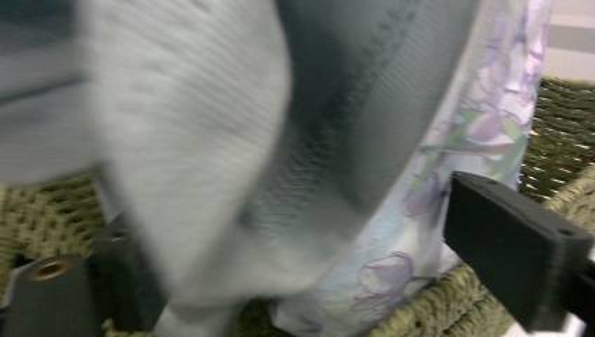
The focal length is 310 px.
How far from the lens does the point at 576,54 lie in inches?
41.60

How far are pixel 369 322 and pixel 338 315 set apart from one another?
11 millimetres

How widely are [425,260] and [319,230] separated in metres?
0.033

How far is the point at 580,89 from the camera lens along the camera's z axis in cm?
21.6

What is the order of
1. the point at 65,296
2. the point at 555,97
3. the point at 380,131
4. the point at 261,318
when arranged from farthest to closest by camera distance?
the point at 555,97 → the point at 261,318 → the point at 380,131 → the point at 65,296

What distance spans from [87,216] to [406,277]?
283mm

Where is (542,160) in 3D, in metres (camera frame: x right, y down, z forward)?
(0.205, -0.006, 0.252)

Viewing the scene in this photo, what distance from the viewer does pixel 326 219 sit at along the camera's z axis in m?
0.085

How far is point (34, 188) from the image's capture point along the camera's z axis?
0.231 m

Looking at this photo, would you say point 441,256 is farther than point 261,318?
No

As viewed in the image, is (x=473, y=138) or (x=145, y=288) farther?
(x=473, y=138)

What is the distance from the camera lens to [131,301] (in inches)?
2.50

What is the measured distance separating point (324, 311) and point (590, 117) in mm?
246

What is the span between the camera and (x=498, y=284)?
0.070m

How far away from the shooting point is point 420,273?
98mm

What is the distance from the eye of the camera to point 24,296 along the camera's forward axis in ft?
0.170

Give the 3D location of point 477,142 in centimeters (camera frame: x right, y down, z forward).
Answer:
(5.6, -0.8, 9.3)
